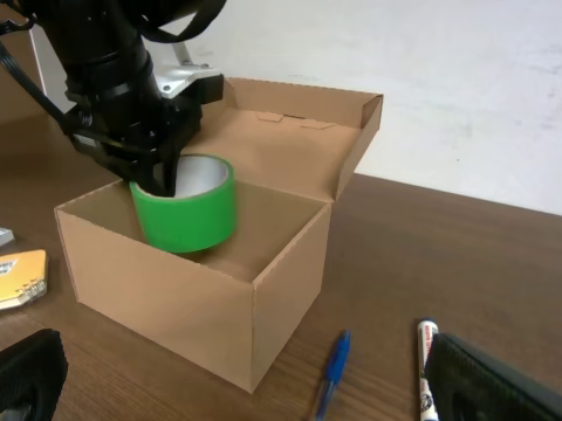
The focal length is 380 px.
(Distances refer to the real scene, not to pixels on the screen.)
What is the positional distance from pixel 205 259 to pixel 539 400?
0.372 meters

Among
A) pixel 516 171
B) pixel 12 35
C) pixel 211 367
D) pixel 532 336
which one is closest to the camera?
pixel 211 367

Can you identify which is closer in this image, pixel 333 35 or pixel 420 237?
pixel 420 237

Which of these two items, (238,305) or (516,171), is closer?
(238,305)

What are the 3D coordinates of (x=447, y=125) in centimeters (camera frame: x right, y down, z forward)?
(23.3, -12.0, 55.6)

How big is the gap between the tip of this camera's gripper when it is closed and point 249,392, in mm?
207

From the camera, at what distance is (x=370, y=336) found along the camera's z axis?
33.5 cm

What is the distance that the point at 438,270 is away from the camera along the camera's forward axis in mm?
423

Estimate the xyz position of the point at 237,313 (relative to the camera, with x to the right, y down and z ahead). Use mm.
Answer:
(-28, 66, 241)

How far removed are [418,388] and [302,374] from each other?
0.281ft

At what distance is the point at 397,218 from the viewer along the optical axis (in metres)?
0.521

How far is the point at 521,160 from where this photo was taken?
21.09 inches

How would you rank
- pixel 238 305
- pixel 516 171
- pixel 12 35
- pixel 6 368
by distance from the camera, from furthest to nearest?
pixel 12 35 → pixel 516 171 → pixel 238 305 → pixel 6 368

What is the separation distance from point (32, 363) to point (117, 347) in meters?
0.255

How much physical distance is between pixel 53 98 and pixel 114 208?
78.2 centimetres

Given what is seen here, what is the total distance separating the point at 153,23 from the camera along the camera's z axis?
0.812 ft

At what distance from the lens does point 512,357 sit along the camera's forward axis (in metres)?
0.324

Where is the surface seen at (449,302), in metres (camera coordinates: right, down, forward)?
(0.160, 0.088, 0.380)

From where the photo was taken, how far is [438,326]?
0.349 metres

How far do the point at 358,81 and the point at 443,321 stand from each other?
37.1cm

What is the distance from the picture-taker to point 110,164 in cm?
29.0

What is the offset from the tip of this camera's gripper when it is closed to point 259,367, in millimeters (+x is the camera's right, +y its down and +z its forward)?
(-7, 80, 182)

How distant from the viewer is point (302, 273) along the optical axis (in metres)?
0.304

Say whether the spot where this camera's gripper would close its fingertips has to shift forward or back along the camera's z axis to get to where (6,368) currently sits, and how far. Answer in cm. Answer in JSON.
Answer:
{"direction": "back", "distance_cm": 2.6}

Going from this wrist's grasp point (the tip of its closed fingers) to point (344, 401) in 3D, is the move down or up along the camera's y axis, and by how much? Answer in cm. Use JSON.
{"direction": "down", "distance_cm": 10.3}

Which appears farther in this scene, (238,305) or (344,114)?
(344,114)

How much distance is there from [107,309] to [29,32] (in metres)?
0.893
